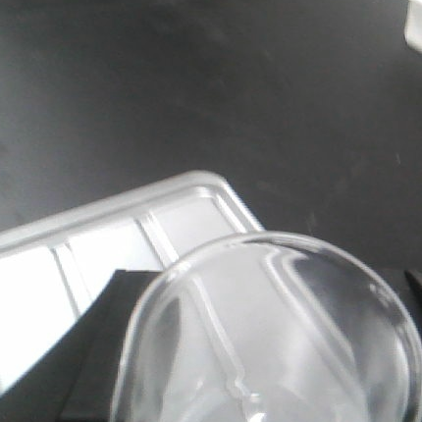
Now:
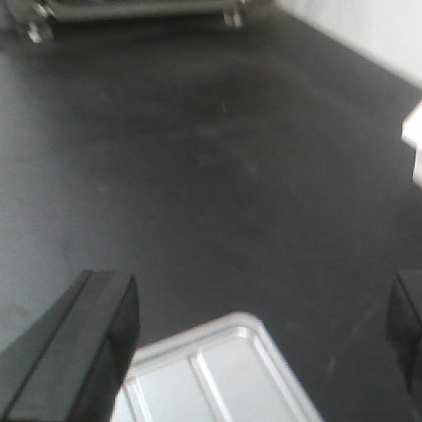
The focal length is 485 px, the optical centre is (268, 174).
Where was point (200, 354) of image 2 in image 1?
[152, 217]
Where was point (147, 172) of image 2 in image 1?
[93, 39]
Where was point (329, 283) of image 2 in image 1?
[308, 143]
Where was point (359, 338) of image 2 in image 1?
[344, 195]
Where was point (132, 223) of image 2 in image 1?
[73, 88]
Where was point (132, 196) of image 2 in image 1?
[74, 62]
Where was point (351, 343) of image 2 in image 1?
[334, 201]
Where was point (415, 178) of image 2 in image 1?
[409, 38]
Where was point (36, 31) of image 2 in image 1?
out of view
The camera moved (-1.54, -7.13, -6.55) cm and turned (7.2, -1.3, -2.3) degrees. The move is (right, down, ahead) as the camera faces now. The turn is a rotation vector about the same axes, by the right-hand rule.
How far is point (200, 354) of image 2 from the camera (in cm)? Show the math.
Match in image 1: (152, 217)
Lens distortion: small
Without the rotation = (152, 217) rotated by (-7.2, 1.3, 2.3) degrees = (159, 274)
Parallax in y = 274 - 354 = -80 px
Pixels from centre = 274 - 174 = 100 px
Depth = (focal length * move down - pixels from centre * move ahead) / parallax = (485 * (-7.13) - 100 * (-6.55)) / (-80) = (-3458.05 - (-655)) / (-80) = -2803.05 / (-80) = 35.0 cm
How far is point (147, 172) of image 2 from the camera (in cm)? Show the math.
Match in image 1: (93, 39)
Lens distortion: small
Without the rotation = (93, 39) rotated by (-7.2, 1.3, 2.3) degrees = (114, 97)
Parallax in y = 97 - 172 = -75 px
Pixels from centre = 97 - 174 = -77 px
Depth = (focal length * move down - pixels from centre * move ahead) / parallax = (485 * (-7.13) - (-77) * (-6.55)) / (-75) = (-3458.05 - 504.35) / (-75) = -3962.4 / (-75) = 52.8 cm
